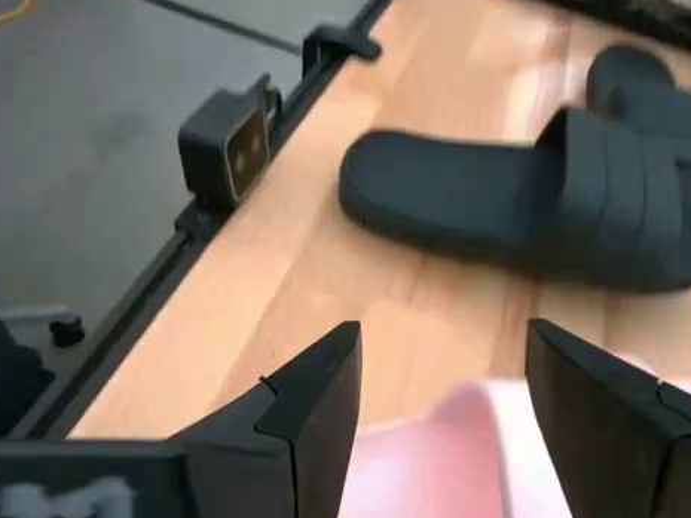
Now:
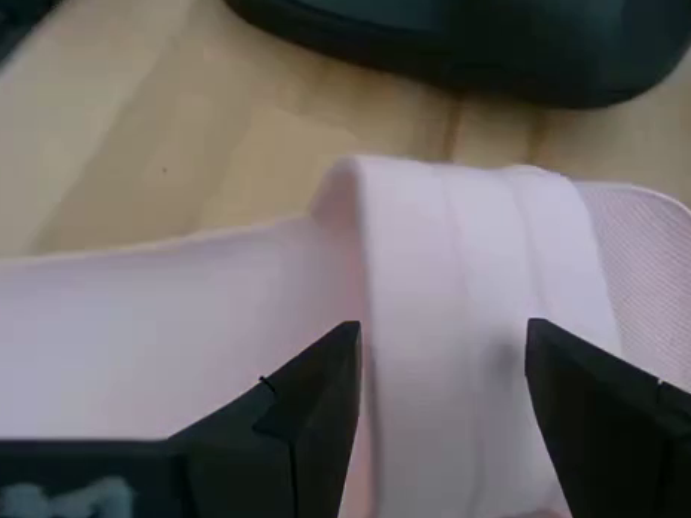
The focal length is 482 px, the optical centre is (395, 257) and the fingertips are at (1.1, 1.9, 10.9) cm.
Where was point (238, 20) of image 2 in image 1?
[354, 224]
